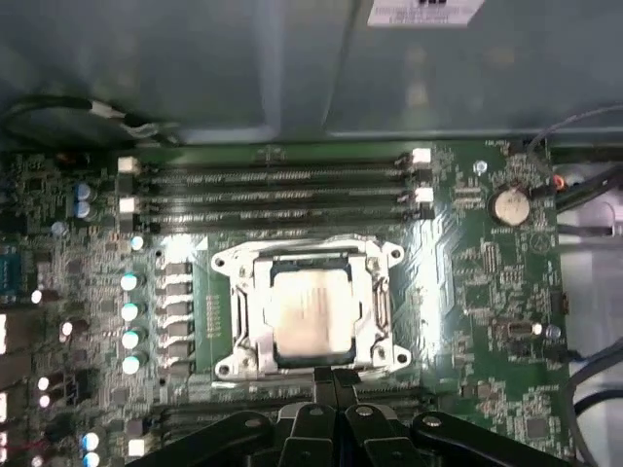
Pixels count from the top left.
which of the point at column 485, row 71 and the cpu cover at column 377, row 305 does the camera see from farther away The cpu cover at column 377, row 305.
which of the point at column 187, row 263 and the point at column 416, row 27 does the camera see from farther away The point at column 187, row 263.
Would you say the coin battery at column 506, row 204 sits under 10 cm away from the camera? No.
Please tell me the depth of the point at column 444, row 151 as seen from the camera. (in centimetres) 21.7 cm.
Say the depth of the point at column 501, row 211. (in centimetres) 21.1 cm.
